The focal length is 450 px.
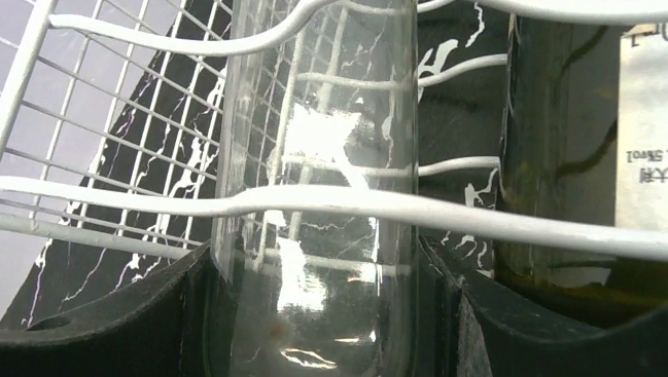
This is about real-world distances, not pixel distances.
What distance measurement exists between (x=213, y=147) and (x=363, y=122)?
0.16 meters

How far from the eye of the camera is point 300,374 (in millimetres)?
101

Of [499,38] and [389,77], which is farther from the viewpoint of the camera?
[499,38]

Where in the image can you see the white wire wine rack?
[168,198]

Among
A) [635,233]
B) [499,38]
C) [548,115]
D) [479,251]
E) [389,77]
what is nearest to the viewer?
[635,233]

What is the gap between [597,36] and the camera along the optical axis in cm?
9.3

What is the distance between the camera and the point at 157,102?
0.30 m

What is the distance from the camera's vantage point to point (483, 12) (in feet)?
0.65

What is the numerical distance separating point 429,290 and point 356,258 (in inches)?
0.74

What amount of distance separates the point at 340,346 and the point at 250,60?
3.02 inches

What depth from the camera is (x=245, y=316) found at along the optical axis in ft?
0.34

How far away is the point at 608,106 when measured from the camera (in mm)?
88

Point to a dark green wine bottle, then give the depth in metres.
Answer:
[559,96], 0.097 metres

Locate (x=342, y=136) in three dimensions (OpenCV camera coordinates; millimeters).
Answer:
(2, -13, 114)

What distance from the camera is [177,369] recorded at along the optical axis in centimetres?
8.7

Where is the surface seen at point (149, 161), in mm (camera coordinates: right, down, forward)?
(-118, -17, 289)

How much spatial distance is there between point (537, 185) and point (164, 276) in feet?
0.29

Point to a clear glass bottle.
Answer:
(317, 126)

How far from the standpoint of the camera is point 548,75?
3.98 inches

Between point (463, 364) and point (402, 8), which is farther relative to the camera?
point (402, 8)
